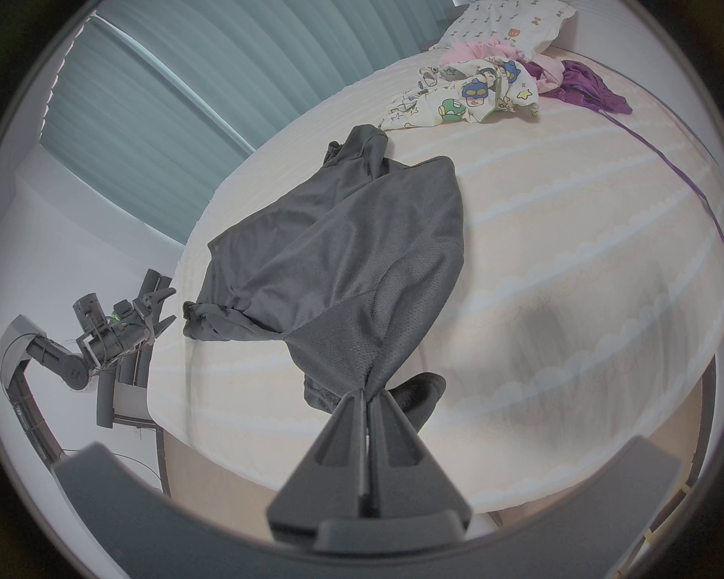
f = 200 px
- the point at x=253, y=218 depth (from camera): 38.3 cm.
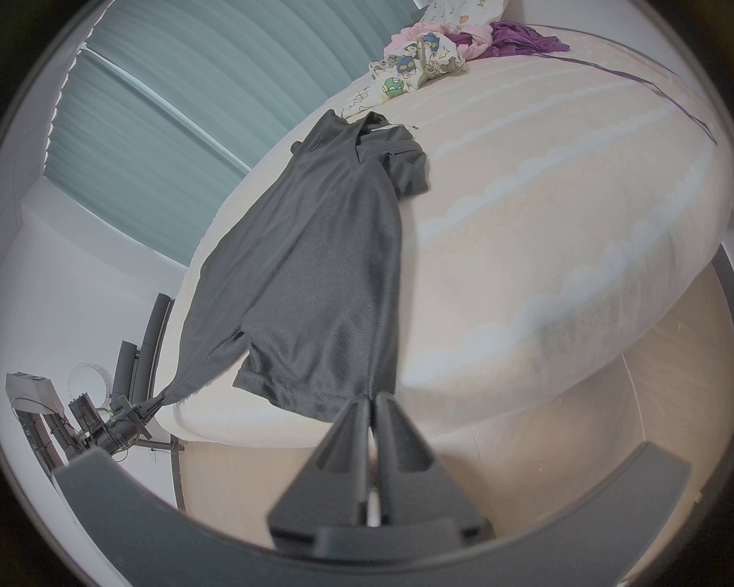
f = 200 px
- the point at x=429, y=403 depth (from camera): 9.6 cm.
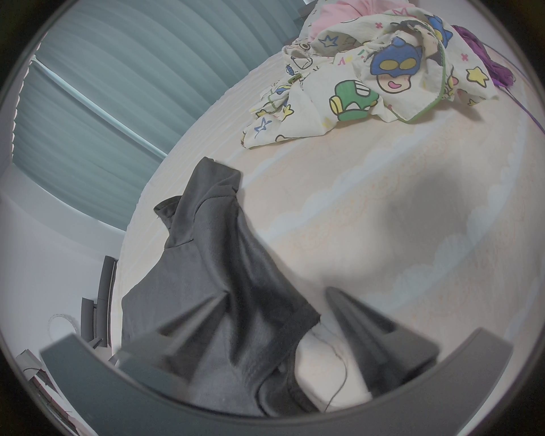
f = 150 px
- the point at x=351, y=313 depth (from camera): 6.0 cm.
